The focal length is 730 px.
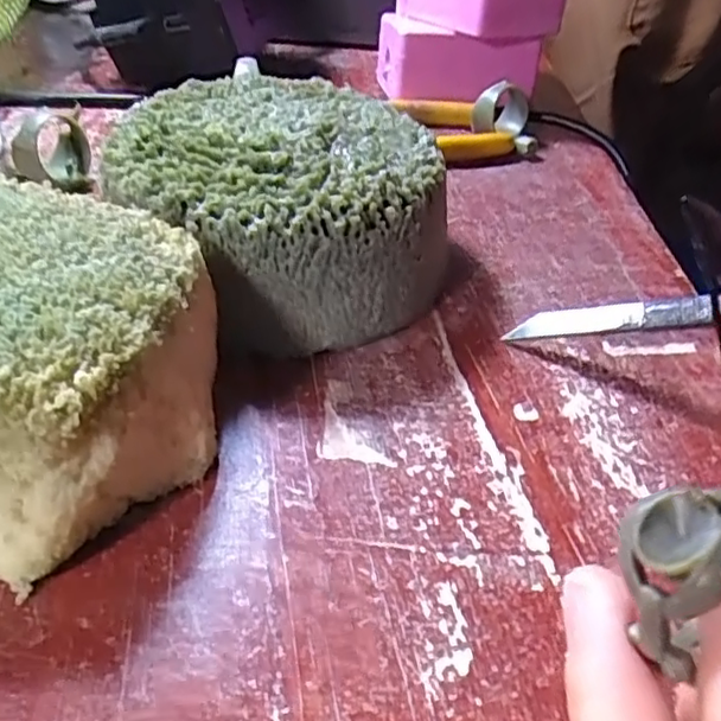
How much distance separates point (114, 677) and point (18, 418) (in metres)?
0.052

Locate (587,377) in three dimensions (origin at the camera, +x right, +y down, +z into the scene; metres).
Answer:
(0.065, 0.005, 0.209)

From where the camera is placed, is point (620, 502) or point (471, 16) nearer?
point (620, 502)

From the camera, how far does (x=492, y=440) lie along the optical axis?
7.40 inches

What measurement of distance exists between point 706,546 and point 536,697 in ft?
0.217

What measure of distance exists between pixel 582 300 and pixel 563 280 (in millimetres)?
12

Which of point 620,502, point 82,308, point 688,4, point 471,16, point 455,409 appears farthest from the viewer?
point 688,4

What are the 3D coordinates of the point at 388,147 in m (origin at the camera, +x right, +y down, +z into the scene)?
(0.008, -0.064, 0.218)

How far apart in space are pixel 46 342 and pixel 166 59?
239mm

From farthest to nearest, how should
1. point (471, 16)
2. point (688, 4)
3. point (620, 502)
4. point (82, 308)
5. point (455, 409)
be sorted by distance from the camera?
point (688, 4) → point (471, 16) → point (455, 409) → point (620, 502) → point (82, 308)

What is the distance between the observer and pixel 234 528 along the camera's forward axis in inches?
6.44

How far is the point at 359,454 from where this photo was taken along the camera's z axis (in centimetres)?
18.2

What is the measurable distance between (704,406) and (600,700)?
0.435ft

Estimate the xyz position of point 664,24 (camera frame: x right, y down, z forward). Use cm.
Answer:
(21.9, -24.2, 52.4)

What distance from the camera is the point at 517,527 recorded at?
16.8cm

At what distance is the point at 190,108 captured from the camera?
22.7cm

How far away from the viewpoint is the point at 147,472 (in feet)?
0.528

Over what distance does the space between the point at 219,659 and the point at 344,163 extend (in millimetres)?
134

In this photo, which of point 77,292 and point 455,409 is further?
point 455,409

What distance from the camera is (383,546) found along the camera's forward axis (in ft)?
0.531

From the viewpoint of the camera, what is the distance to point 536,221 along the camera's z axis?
27.9cm

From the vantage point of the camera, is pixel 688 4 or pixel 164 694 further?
pixel 688 4

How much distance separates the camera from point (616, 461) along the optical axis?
7.27 inches
